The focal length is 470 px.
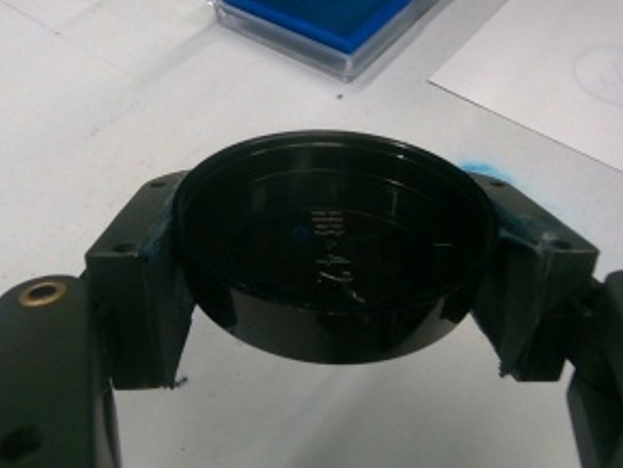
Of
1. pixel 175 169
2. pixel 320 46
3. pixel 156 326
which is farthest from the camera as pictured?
pixel 320 46

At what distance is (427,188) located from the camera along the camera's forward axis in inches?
3.79

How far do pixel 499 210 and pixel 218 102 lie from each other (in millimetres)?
156

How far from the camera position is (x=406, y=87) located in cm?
21.1

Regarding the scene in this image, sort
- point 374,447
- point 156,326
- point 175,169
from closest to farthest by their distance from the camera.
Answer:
point 156,326
point 374,447
point 175,169

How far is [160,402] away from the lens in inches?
5.49

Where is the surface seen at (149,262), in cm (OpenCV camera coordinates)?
(-2.5, 0.4, 7.2)

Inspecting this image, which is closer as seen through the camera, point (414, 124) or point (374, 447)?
point (374, 447)

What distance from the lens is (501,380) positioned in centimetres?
13.9

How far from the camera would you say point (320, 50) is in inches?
8.38

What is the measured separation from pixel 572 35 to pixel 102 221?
22.9cm

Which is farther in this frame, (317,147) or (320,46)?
(320,46)

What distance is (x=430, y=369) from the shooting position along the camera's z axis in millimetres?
142

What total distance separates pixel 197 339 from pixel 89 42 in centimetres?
18.3

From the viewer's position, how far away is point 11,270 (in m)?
0.17

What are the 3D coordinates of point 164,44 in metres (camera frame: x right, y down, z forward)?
(-0.076, -0.098, 0.239)

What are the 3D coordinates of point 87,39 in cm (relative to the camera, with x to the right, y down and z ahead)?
(-12.0, -10.4, 24.5)

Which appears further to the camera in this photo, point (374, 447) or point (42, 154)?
point (42, 154)

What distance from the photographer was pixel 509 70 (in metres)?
0.21

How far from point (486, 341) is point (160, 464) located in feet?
0.34

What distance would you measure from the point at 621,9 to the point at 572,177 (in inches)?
4.68

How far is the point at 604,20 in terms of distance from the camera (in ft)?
0.75

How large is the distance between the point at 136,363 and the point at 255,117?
148mm
